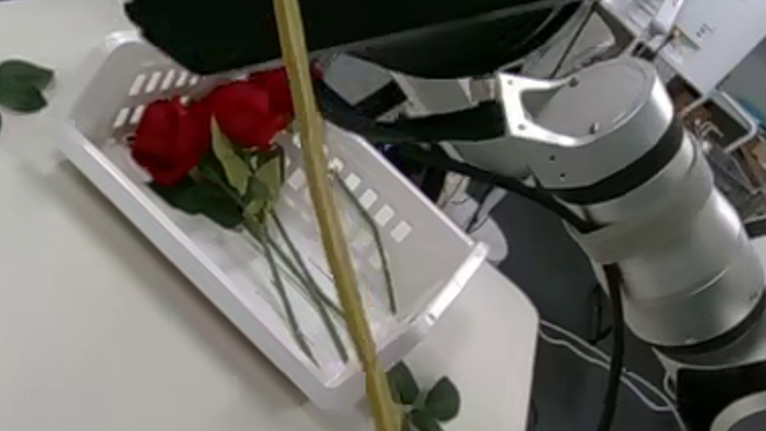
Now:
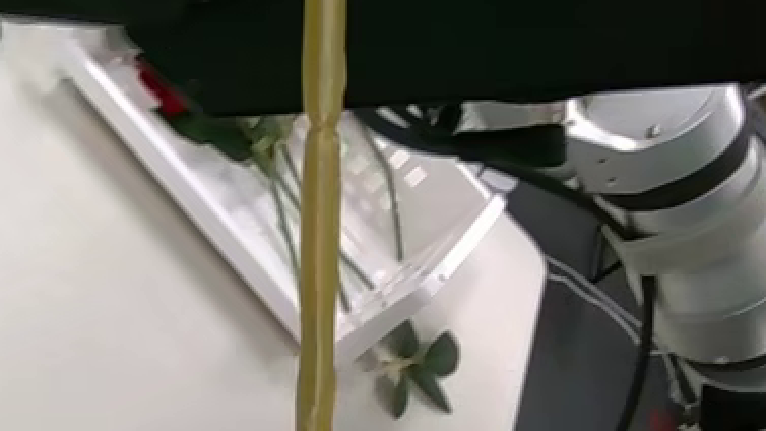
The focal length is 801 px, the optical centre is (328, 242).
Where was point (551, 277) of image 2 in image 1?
[552, 340]
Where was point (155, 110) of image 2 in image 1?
[149, 184]
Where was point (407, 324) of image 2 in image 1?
[402, 366]
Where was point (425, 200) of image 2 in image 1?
[412, 253]
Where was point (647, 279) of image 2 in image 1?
[609, 267]
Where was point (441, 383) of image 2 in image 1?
[444, 427]
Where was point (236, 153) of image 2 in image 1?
[228, 220]
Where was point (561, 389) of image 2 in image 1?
out of view
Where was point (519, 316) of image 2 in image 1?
[515, 362]
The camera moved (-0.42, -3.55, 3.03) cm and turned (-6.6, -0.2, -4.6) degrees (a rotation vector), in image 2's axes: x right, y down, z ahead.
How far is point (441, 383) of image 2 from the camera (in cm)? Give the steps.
Same point in image 1: (444, 427)
Lens distortion: small
Corrected for the turn = (444, 427) rotated by (6.6, 0.2, 4.6) degrees = (433, 341)
Shift in y = 341 - 383 = -42 px
Pixels from centre = 341 - 242 = 99 px
Depth = (focal length · move down - pixels from centre · move ahead) / shift = (801 · (-3.55) - 99 · 3.03) / (-42) = (-2843.55 - 299.97) / (-42) = -3143.52 / (-42) = 74.8 cm
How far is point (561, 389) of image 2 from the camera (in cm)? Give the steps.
Same point in image 1: out of view, so can't triangulate
Depth ≈ 249.2 cm
